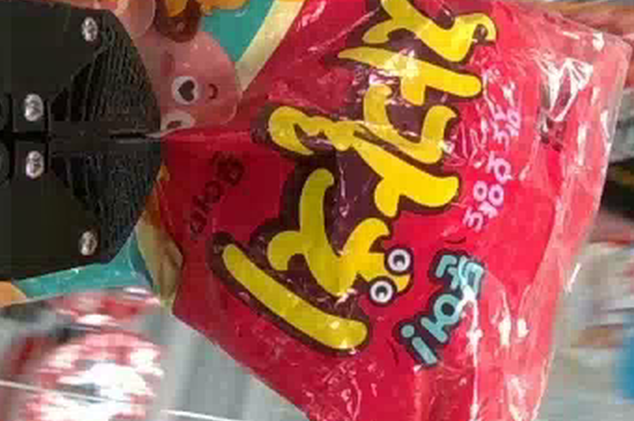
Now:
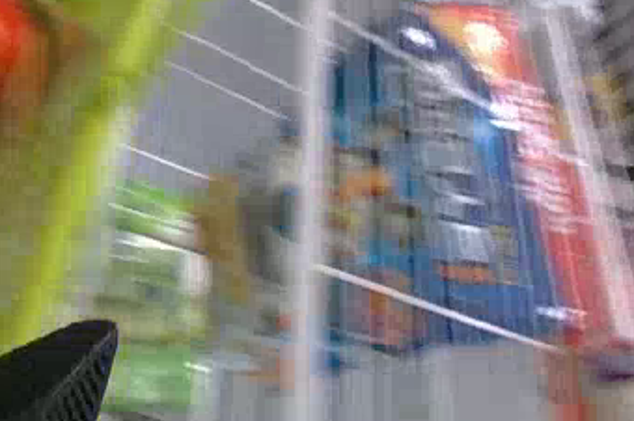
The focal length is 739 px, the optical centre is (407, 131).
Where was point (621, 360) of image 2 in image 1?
hidden
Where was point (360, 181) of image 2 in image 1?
hidden
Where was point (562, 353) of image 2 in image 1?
hidden
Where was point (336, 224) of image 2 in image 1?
hidden
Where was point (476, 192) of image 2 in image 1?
hidden
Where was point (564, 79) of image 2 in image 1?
out of view
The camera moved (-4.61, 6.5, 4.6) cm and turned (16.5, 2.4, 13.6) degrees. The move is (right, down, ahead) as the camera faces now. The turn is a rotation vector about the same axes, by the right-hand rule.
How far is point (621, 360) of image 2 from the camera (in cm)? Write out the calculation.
In image 1: hidden, so can't triangulate
Depth by eye ≈ 35.3 cm
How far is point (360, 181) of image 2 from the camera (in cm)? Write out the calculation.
In image 1: hidden, so can't triangulate
Depth by eye ≈ 53.0 cm
